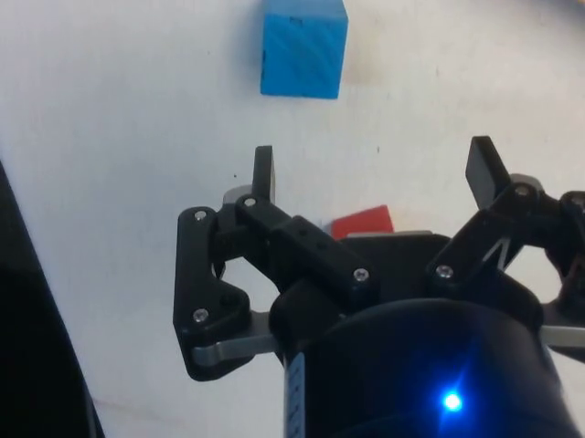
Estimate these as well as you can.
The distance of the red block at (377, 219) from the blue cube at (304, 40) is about 0.174 metres.
